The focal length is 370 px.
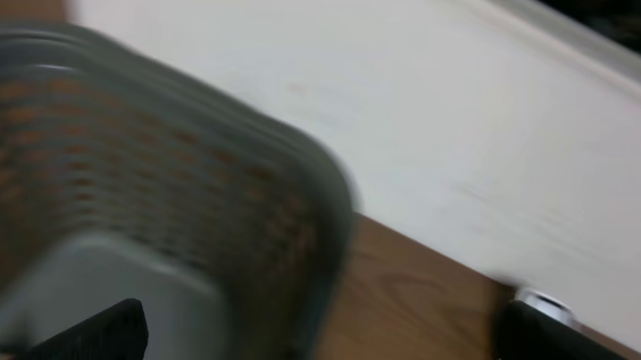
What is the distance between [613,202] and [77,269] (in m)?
0.661

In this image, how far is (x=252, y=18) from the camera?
476 millimetres

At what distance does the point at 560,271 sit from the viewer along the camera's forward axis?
22.89 inches

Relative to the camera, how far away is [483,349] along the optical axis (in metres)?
0.553

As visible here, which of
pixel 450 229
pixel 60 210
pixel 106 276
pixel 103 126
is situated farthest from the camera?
pixel 450 229

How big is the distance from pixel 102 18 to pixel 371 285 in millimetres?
570

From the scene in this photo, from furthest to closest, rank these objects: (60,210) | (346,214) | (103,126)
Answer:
(60,210) > (103,126) > (346,214)

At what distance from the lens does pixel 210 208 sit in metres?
0.360

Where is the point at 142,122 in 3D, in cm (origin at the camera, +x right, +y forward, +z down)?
(-14.9, 31.0, -4.9)

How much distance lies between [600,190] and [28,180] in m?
0.643

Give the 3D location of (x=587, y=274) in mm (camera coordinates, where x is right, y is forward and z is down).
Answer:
(416, 567, 148)

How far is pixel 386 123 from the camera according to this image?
511mm

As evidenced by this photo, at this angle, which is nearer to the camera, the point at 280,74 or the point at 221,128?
the point at 221,128

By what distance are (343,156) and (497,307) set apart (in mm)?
364

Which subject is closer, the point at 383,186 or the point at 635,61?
the point at 635,61

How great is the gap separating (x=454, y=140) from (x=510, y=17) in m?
0.158

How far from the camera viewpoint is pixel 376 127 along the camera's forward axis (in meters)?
0.521

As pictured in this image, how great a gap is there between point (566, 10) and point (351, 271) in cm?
42.9

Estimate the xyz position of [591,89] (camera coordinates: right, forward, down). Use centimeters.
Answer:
(29.7, 40.4, -10.0)

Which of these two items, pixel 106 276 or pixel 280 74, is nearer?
pixel 106 276

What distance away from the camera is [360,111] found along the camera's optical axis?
0.513 metres

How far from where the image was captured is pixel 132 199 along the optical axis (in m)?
0.383

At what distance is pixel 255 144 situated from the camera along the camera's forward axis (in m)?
0.295
